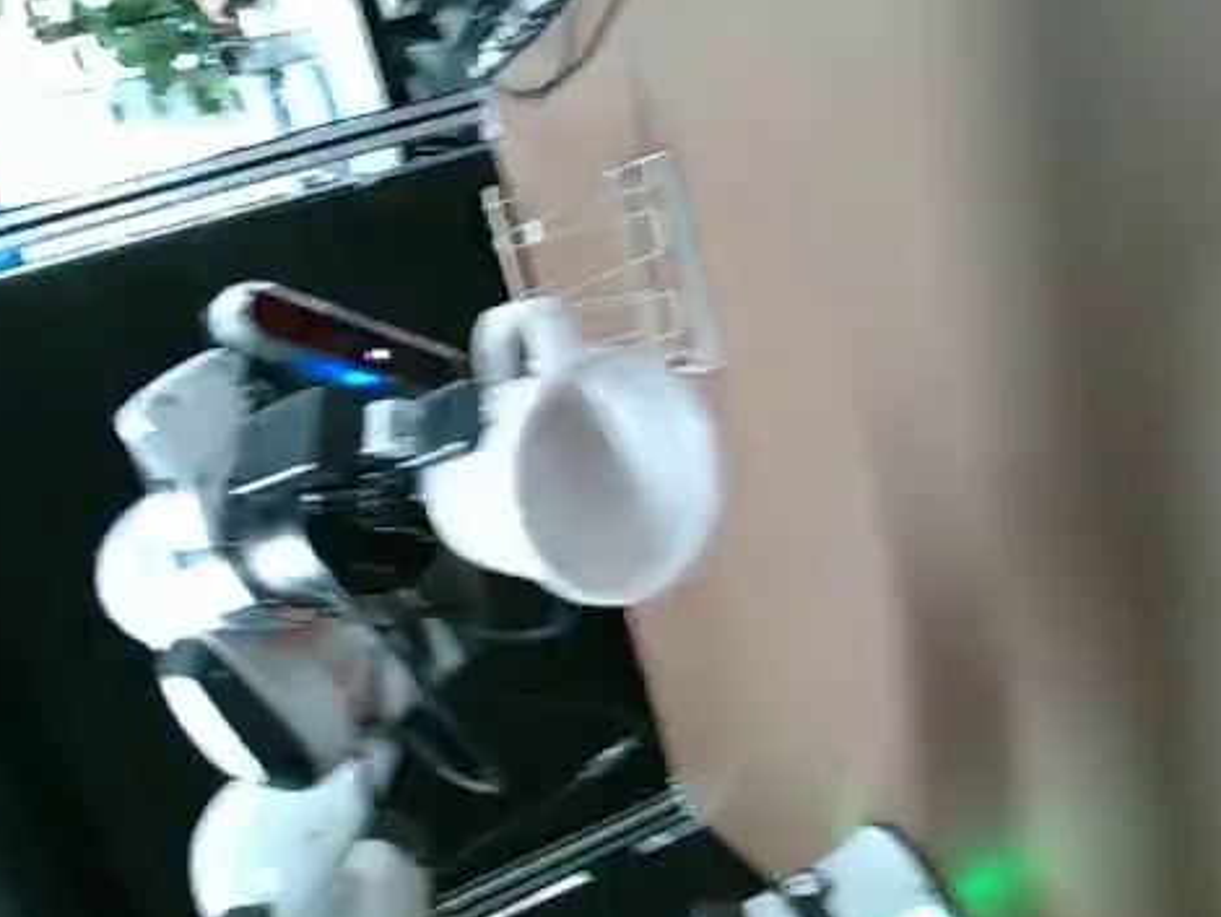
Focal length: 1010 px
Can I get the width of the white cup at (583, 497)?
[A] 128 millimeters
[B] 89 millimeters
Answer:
[B]
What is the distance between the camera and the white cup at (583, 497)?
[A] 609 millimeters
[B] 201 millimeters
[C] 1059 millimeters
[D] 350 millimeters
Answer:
[D]
